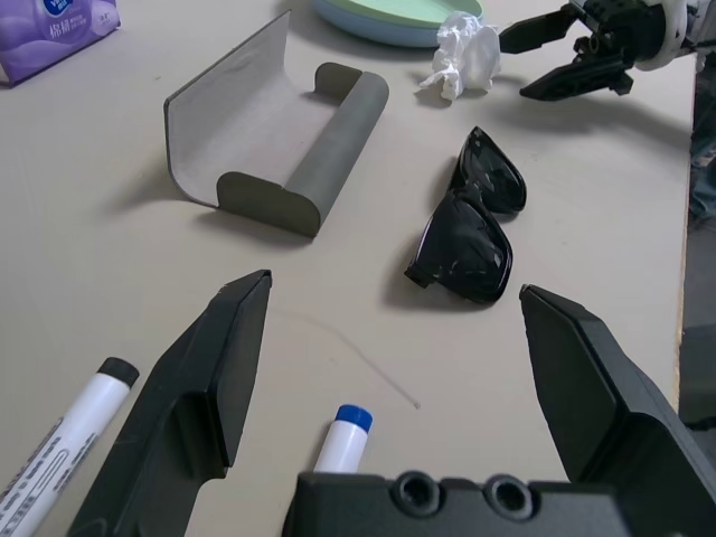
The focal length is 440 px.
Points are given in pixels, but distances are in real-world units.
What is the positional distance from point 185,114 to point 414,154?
155mm

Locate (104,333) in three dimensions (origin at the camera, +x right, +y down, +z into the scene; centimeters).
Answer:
(-10.6, 2.6, 18.3)

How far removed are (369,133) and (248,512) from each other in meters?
0.24

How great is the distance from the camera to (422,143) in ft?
1.05

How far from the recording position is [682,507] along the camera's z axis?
6.8 centimetres

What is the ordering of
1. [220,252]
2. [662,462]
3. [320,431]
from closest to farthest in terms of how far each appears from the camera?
1. [662,462]
2. [320,431]
3. [220,252]

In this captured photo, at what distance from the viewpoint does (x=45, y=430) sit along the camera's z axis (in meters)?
0.15

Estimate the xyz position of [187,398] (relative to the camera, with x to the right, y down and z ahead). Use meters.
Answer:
(-0.030, 0.023, 0.078)

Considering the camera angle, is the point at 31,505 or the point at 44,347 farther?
the point at 44,347

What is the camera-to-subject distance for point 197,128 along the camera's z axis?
0.784ft

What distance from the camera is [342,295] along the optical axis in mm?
216

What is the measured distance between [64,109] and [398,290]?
245mm

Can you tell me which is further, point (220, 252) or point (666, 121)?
point (666, 121)

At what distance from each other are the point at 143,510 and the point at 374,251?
7.34 inches

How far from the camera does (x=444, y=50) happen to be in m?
0.37

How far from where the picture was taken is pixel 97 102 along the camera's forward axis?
289 mm

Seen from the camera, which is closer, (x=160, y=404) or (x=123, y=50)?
(x=160, y=404)

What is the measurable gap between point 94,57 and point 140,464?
1.188 ft

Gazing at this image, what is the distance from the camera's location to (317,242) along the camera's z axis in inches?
9.36

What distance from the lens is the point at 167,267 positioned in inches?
8.27

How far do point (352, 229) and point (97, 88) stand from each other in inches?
8.31

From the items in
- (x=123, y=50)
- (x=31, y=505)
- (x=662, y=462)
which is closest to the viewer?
(x=662, y=462)

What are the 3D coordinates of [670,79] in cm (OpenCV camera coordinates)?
(35.3, -21.7, 48.8)
